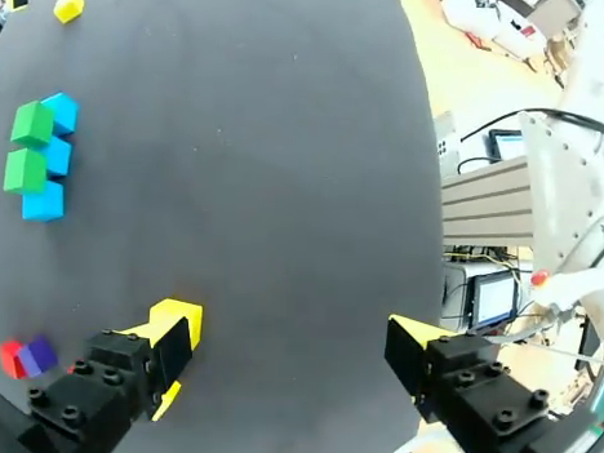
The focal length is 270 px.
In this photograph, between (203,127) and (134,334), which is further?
(203,127)

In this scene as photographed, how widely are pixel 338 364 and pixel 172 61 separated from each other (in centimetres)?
29.6

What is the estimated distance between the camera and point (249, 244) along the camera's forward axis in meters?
0.192

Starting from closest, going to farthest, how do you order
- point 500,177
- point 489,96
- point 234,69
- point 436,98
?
point 234,69
point 500,177
point 436,98
point 489,96

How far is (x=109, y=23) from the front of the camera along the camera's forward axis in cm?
18.1

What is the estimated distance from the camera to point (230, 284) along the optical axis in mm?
188

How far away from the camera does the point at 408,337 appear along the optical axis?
8.8cm

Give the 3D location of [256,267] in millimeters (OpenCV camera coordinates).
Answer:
(-33, 30, 192)

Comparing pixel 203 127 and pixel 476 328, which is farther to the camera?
pixel 476 328

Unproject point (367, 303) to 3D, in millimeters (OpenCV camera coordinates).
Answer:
(51, 60, 200)

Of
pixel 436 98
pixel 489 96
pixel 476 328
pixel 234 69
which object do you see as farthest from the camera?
pixel 489 96

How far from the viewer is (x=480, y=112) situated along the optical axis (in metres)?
1.083

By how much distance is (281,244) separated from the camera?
19.5 cm

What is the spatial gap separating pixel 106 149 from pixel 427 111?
0.949 ft

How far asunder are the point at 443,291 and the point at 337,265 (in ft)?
0.336

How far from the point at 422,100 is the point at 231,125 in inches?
6.91

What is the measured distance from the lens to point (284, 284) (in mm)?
193

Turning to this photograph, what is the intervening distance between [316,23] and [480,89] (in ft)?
4.659

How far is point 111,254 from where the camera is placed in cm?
17.7

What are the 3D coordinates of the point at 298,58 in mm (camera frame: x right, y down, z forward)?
(-1, -146, 205)

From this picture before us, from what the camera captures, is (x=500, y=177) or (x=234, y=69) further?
(x=500, y=177)

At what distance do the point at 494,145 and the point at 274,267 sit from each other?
34.62 inches

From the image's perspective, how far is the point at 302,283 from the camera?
19.5cm
